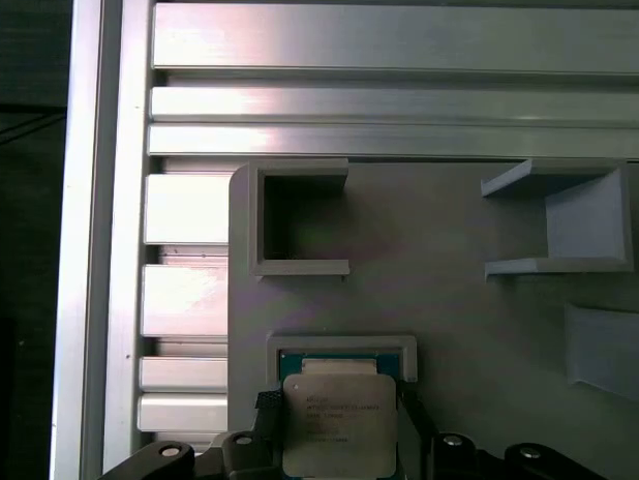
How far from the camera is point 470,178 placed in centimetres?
17.7

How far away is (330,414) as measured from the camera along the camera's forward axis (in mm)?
150

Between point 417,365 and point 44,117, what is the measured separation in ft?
3.526

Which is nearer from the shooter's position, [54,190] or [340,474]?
[340,474]

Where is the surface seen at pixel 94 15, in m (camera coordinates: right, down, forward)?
(-0.103, -0.104, 0.187)

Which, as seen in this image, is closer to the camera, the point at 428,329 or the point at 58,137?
the point at 428,329

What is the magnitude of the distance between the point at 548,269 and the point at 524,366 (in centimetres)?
5.7

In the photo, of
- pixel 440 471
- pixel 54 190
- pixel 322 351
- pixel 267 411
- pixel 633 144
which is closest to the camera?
pixel 440 471

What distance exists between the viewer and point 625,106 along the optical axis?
0.618 feet

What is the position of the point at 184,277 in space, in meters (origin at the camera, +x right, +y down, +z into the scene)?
(-0.059, 0.017, 0.178)

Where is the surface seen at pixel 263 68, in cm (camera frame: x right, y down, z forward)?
(-2.6, -7.8, 18.6)

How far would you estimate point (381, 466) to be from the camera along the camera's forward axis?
150 millimetres

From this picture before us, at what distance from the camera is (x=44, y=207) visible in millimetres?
1029

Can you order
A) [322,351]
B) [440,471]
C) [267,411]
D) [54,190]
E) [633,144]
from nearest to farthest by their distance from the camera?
[440,471]
[267,411]
[322,351]
[633,144]
[54,190]

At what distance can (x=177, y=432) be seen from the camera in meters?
0.172

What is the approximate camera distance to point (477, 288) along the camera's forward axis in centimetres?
17.3

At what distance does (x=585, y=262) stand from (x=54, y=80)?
1.294 meters

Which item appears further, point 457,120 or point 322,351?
point 457,120

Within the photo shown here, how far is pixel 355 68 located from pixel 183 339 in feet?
0.470

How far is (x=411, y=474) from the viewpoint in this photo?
4.80 inches

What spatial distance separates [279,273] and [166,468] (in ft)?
0.205

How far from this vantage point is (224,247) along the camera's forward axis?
7.14 inches

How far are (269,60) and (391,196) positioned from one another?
0.272ft
